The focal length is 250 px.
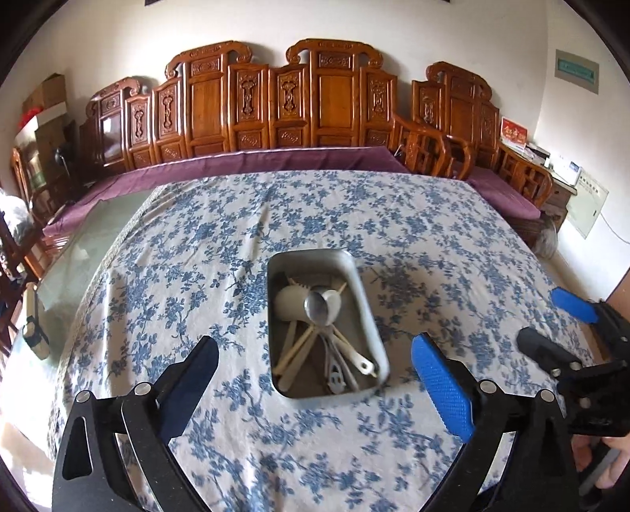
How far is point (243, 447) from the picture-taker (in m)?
0.20

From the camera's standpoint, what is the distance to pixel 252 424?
219mm

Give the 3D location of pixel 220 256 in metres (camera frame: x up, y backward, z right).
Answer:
(0.000, -0.421, -0.172)

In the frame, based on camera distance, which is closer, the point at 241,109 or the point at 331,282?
the point at 331,282

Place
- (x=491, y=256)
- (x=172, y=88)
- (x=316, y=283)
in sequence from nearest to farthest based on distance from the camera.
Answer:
(x=316, y=283) → (x=491, y=256) → (x=172, y=88)

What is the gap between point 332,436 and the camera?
0.21 meters

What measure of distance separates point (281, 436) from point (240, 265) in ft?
0.91

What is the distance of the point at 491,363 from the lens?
266 millimetres

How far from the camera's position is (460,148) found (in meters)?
0.88

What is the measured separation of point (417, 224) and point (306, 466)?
1.637 feet

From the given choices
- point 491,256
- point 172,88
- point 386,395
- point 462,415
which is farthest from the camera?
point 172,88

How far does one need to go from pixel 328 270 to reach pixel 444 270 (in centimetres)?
22.3

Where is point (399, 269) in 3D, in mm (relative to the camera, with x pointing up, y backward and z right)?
(-23, -406, 147)

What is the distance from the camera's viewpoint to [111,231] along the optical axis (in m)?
0.49

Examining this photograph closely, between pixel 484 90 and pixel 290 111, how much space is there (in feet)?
4.22

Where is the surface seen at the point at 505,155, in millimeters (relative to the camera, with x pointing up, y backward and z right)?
(689, -1150, 1253)

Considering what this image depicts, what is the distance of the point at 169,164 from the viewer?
1124mm

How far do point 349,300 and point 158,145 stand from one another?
143.8cm

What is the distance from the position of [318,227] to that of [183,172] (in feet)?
2.97

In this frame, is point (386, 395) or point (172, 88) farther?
point (172, 88)

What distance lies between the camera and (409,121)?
1.05 metres

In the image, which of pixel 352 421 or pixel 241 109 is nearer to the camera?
pixel 352 421

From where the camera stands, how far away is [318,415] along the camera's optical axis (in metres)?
0.23
